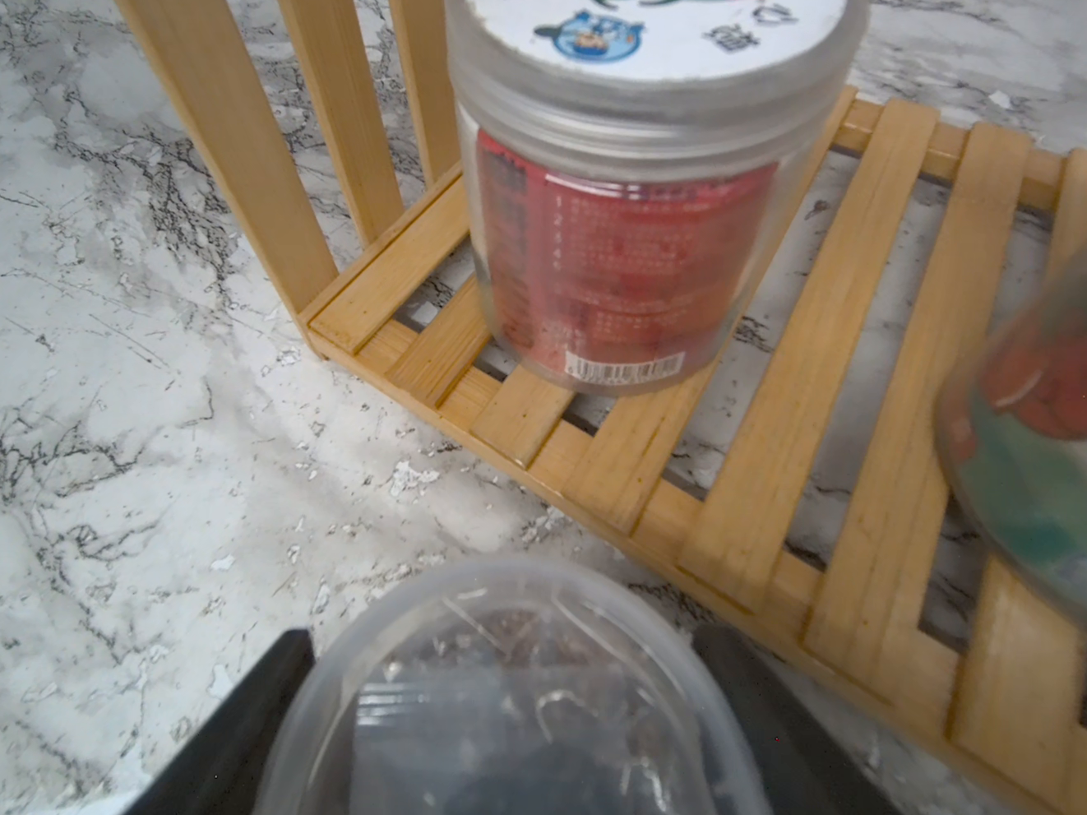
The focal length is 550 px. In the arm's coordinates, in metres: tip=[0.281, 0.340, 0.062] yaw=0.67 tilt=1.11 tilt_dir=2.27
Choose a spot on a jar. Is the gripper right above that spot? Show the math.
Jar: at (655, 30)
Spot straight below the gripper: (495, 666)
Offset right in the picture ≈ 0.032 m
Offset up in the picture ≈ 0.086 m
Picture right, in the arm's axes = (cos(yaw), sin(yaw)) = (cos(0.67), sin(0.67)) = (0.784, 0.621)
Picture up, in the arm's axes = (-sin(yaw), cos(yaw)) = (-0.621, 0.784)
Move = offset right * picture right + offset up * picture up = 0.032 * (0.784, 0.621) + 0.086 * (-0.621, 0.784) = (-0.028, 0.087) m
New position = tip + move = (0.281, 0.340) + (-0.028, 0.087) = (0.253, 0.427) m
Distance to move = sqrt((-0.028)^2 + 0.087^2) = 0.091 m
Lined up (within 0.02 m)? 0.091 >= 0.02, so no
